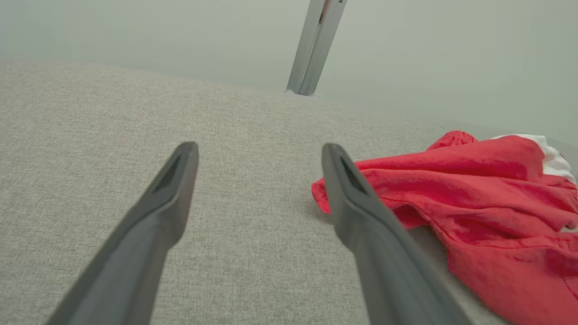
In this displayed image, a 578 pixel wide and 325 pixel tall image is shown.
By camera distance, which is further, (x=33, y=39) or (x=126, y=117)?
(x=33, y=39)

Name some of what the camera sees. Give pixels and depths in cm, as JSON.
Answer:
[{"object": "grey post", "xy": [327, 0], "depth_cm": 66.9}]

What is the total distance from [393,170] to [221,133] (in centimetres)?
17.2

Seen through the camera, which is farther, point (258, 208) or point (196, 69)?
point (196, 69)

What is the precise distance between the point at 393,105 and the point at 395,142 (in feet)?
1.60

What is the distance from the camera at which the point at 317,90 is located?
802mm

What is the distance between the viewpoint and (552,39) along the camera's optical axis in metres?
0.80

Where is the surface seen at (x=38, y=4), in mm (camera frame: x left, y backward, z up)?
(537, -576, 339)

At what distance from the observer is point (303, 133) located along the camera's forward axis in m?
0.37

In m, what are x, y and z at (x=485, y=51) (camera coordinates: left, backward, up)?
(-0.480, -0.796, 0.274)

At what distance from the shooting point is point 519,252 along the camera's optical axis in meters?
0.24

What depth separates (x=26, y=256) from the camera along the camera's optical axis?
17.9 cm

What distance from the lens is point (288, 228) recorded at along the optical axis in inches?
9.88

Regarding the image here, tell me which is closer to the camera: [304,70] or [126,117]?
[126,117]

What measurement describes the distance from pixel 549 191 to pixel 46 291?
1.337 feet

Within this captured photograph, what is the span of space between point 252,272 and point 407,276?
0.543ft

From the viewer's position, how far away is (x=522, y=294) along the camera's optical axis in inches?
9.31

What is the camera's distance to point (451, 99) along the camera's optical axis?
2.862 feet
